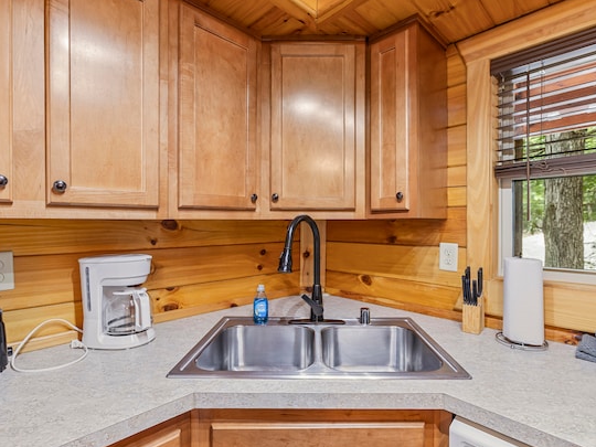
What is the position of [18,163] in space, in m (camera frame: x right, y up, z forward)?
(-0.66, 0.14, 0.90)

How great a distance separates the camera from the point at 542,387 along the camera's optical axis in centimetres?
85

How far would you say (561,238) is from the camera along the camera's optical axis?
1.26 meters

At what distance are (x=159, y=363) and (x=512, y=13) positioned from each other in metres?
1.60

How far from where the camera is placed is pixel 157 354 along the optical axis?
1.11 m

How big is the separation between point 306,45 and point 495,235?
1.03 m

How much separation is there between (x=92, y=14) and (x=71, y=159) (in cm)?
40

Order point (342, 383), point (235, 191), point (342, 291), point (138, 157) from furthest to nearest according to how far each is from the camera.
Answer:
point (342, 291) → point (235, 191) → point (138, 157) → point (342, 383)

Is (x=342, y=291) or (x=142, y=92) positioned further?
(x=342, y=291)

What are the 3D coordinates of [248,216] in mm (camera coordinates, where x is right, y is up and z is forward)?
(-182, 24, 1372)

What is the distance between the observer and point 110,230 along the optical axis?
134 cm

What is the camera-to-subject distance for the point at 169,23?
1.16 m

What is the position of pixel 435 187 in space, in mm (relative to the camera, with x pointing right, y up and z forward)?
(534, 141, 1390)

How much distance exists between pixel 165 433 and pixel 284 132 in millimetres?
1027

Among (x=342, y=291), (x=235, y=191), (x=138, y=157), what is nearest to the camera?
(x=138, y=157)

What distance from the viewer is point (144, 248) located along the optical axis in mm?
1421

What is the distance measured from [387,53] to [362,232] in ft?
2.64

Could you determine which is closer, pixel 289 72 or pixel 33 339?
pixel 33 339

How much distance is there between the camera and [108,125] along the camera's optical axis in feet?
3.40

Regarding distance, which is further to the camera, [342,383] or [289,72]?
[289,72]

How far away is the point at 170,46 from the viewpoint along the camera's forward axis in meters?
1.16

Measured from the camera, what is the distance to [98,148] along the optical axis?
1.02 meters

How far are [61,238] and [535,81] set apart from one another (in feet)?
5.69
